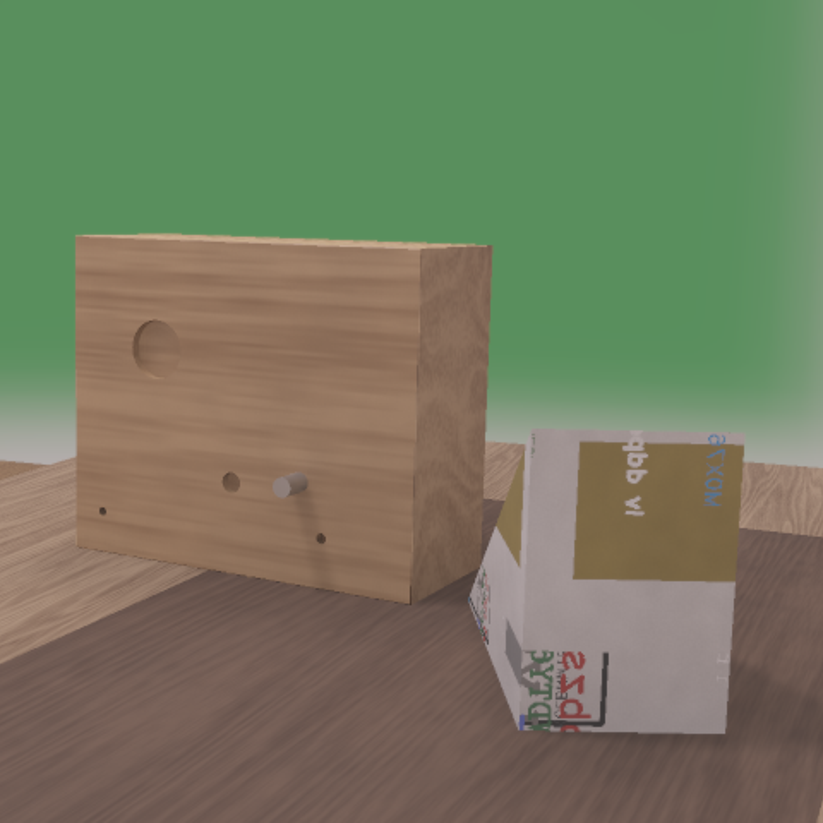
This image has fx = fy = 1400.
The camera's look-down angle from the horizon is 8°.
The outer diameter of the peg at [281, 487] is 0.9 cm.
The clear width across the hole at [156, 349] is 2.8 cm.
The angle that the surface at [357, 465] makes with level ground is 90°.
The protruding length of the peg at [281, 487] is 1.6 cm.
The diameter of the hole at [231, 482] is 1.0 cm.
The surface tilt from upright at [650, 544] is 0°.
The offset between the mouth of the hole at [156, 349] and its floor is 0.5 cm.
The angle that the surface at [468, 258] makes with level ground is 90°.
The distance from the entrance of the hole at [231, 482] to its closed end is 0.5 cm.
